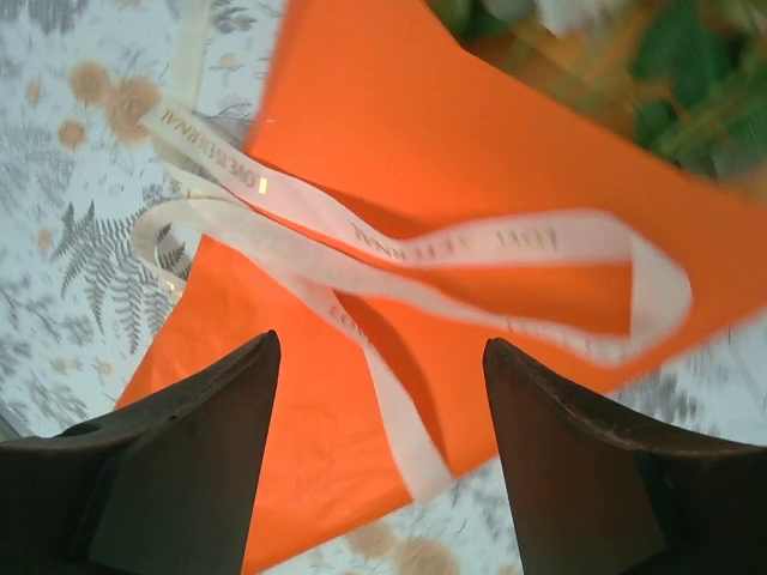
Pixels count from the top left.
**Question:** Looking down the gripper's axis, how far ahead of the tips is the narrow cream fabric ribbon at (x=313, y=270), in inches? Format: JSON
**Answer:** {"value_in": 3.8}

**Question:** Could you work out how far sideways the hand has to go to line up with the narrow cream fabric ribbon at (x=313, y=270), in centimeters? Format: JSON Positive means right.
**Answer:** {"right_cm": -3.9}

